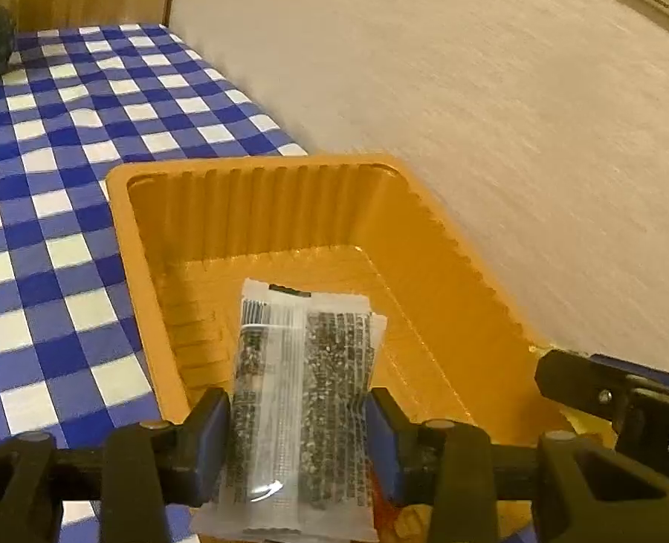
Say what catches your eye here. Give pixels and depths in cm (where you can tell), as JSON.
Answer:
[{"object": "textured cream wall", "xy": [538, 130], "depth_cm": 32.9}, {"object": "ribbed orange plastic tray", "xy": [144, 256]}]

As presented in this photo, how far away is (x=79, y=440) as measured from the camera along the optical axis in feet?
0.84

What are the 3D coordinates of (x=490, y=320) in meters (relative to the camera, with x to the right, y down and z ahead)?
(0.095, 0.030, 0.327)

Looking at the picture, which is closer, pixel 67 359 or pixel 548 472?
pixel 548 472

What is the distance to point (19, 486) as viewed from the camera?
7.0 centimetres

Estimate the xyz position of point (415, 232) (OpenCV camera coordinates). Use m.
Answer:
(0.056, -0.027, 0.381)

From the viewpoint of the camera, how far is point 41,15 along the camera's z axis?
550 mm

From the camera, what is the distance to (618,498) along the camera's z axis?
3.05 inches

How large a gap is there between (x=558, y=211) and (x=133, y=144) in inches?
13.64

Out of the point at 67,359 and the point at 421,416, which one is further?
the point at 421,416

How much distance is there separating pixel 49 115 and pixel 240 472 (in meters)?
0.44

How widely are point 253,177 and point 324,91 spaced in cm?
16.3

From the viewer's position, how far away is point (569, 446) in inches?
3.54

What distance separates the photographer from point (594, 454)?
0.09 meters

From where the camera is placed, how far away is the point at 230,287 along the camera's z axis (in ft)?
1.19

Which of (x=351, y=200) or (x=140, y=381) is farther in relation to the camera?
(x=351, y=200)

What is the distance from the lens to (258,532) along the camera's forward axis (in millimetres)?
129

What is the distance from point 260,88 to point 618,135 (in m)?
0.37
